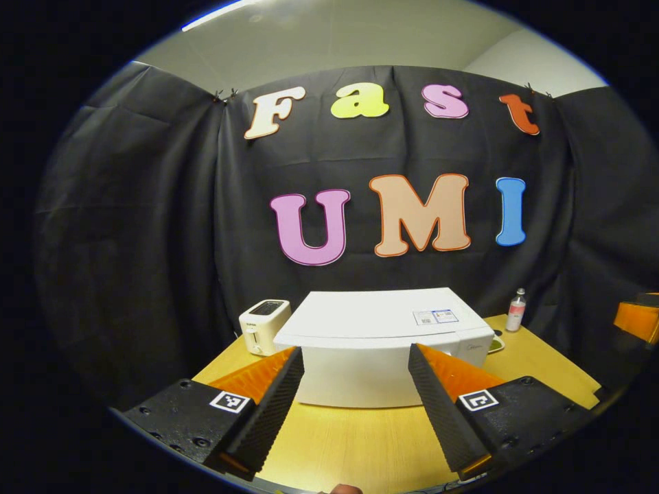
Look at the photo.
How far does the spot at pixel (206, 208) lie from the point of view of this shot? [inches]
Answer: Close to 34.2 inches.
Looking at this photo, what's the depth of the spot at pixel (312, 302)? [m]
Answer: It's roughly 0.491 meters from the lens.
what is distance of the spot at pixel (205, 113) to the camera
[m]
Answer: Roughly 0.771 meters.
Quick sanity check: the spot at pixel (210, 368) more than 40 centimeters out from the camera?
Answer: yes
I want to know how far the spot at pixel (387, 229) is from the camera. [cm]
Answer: Around 68.4 centimeters.
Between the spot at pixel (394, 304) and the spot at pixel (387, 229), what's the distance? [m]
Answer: Around 0.324 meters, point to point.
